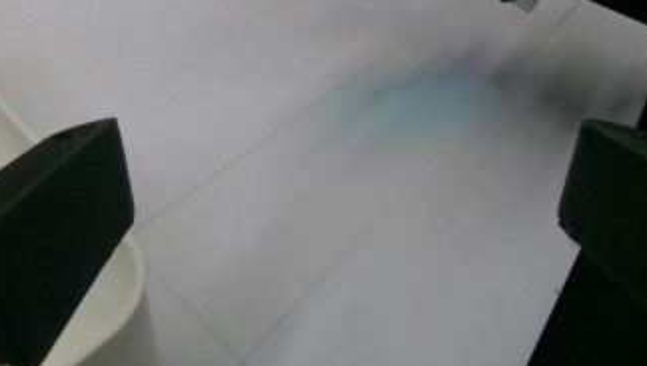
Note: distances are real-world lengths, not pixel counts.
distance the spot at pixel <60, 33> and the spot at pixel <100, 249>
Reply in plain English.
It's about 0.327 m.

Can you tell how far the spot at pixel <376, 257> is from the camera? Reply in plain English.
I'd estimate 0.253 m.

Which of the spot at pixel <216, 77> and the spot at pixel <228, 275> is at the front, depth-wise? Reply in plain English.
It looks like the spot at pixel <228, 275> is nearer.

